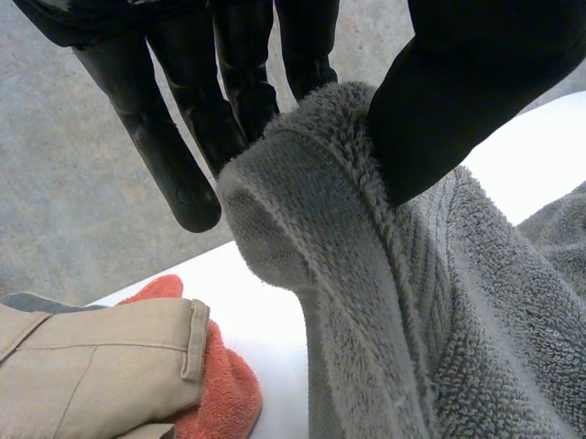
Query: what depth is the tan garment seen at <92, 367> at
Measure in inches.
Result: The estimated depth of the tan garment seen at <92, 367> from the camera is 8.9 in.
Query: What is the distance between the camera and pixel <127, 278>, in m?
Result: The z-distance from the camera to pixel <127, 278> is 0.633 m.
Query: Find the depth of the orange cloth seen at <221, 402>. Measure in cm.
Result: In this image, the depth of the orange cloth seen at <221, 402> is roughly 24.1 cm.
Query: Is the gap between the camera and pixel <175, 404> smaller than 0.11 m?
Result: no
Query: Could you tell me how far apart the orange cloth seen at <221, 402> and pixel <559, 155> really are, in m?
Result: Going straight from the orange cloth seen at <221, 402> to pixel <559, 155> covers 0.542 m.
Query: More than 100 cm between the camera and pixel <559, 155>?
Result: no
